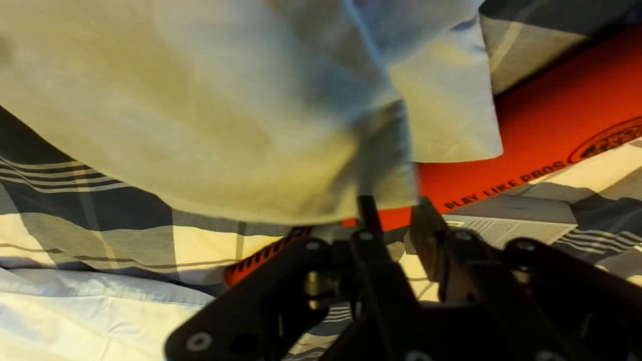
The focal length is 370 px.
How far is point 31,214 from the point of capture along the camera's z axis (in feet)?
1.288

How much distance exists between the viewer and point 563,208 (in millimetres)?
428

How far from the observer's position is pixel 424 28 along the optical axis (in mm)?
216

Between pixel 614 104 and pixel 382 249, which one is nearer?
pixel 382 249

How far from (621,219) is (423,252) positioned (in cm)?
43.5

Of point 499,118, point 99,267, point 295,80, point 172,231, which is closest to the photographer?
point 295,80

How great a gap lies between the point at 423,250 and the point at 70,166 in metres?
0.334

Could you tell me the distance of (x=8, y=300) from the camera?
0.459 m

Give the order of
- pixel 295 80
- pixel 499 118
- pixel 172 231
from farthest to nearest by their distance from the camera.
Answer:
pixel 172 231, pixel 499 118, pixel 295 80

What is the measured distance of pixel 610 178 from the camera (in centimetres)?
39.4

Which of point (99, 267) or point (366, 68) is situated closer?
point (366, 68)

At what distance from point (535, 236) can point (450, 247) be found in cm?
38.5

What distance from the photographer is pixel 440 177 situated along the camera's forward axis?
304mm

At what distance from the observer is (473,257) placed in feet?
0.369

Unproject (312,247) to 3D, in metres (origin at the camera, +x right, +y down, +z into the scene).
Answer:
(-0.004, 0.021, 0.118)

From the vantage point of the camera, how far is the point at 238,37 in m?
0.180

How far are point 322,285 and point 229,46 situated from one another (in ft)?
0.416

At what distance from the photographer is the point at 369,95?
201 mm

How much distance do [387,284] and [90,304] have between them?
51.1cm

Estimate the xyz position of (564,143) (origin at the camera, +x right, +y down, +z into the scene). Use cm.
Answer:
(16.7, -2.7, 25.6)

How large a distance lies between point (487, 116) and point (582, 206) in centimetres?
27.1

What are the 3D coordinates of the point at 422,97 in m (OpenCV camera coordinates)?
(0.066, -0.056, 0.245)

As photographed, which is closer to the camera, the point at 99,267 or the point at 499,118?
the point at 499,118
